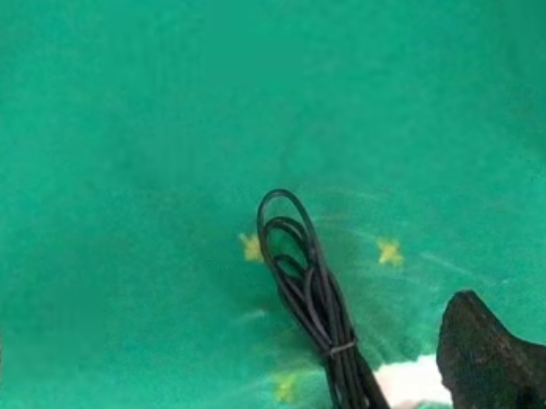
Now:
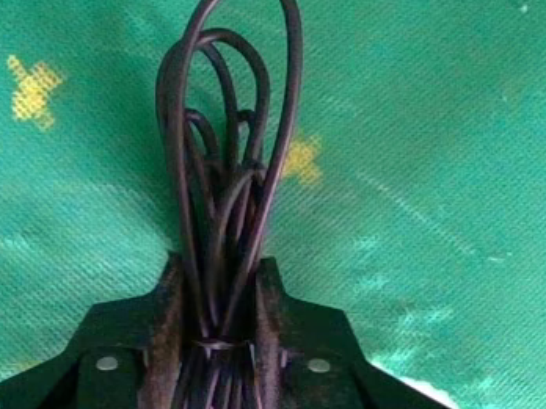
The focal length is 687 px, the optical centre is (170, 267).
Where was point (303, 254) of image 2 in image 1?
[404, 299]
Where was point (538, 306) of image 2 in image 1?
[542, 306]
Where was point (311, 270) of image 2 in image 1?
[411, 306]
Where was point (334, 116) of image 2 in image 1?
[402, 229]
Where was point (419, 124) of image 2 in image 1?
[446, 225]
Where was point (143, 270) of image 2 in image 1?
hidden
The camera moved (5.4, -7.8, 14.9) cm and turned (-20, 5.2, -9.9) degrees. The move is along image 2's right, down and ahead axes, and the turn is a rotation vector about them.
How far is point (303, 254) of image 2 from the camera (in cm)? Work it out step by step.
Same point in image 1: (404, 299)
Lens distortion: small
Corrected for the turn = (404, 299) rotated by (20, -5.2, 9.9) degrees = (355, 92)
Disparity in y = 92 - 254 = -162 px
Pixels from centre = 92 - 267 = -175 px
Depth = (focal length * move down - pixels from centre * move ahead) / disparity = (687 * (-7.8) - (-175) * 14.9) / (-162) = (-5358.6 - (-2607.5)) / (-162) = -2751.1 / (-162) = 17.0 cm
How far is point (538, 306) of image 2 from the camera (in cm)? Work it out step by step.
Same point in image 1: (542, 306)
Lens distortion: small
Corrected for the turn = (542, 306) rotated by (20, -5.2, 9.9) degrees = (482, 124)
Disparity in y = 124 - 306 = -182 px
Pixels from centre = 124 - 267 = -143 px
Depth = (focal length * move down - pixels from centre * move ahead) / disparity = (687 * (-7.8) - (-143) * 14.9) / (-182) = (-5358.6 - (-2130.7)) / (-182) = -3227.9 / (-182) = 17.7 cm
